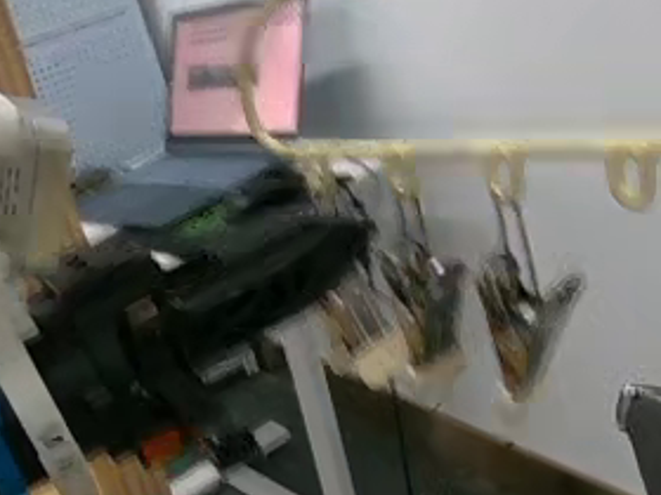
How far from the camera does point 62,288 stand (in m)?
0.25

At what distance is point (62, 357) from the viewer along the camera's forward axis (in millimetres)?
249

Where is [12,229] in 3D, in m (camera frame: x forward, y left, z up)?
(0.235, 0.083, 0.005)

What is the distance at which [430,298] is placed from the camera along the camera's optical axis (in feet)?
0.97

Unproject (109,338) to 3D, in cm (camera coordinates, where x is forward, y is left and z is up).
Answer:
(25.4, 6.2, -2.6)

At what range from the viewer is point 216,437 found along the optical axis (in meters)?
0.27

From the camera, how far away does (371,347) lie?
1.016 ft

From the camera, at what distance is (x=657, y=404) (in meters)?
0.10

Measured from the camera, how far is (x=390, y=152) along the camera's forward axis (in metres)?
0.29

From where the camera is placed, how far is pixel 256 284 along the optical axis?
271 mm

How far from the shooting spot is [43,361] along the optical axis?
0.810 ft

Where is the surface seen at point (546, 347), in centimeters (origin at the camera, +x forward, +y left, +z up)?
(27.3, -6.2, -2.9)
